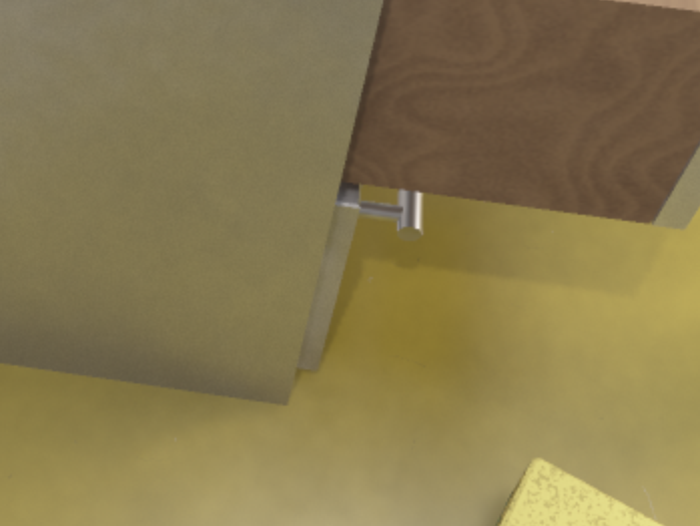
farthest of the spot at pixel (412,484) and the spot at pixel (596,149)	the spot at pixel (412,484)
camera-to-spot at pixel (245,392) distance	57.4cm
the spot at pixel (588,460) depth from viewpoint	59.1cm
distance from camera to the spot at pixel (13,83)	40.4cm
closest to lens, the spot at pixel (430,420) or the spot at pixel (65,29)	the spot at pixel (65,29)
